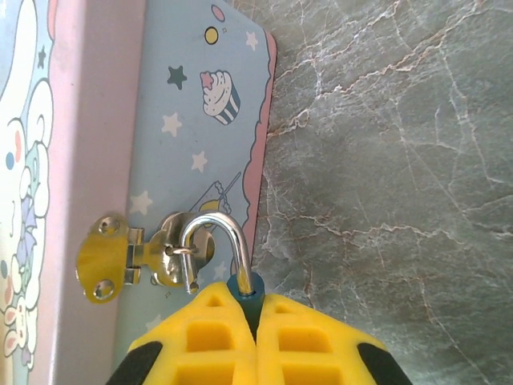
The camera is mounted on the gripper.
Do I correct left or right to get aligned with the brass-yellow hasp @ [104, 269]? Confirmed: left.
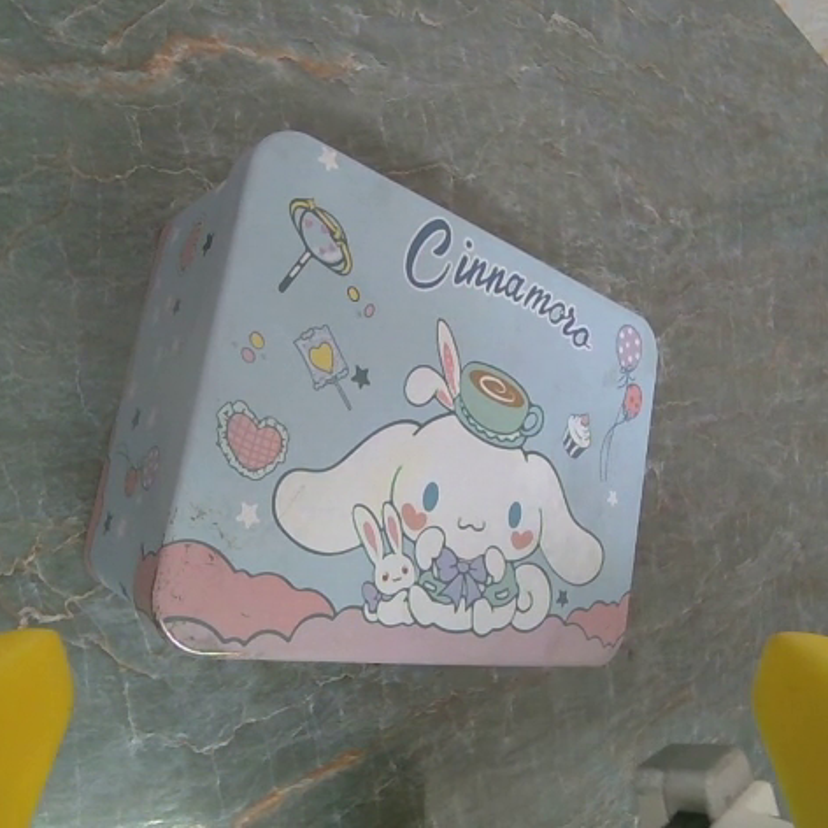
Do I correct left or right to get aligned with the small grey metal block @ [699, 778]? Confirmed: right.
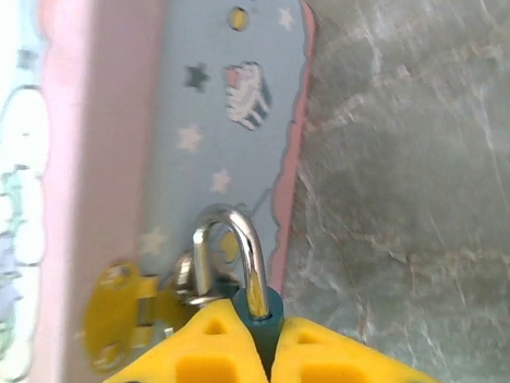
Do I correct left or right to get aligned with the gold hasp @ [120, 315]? Confirmed: left.
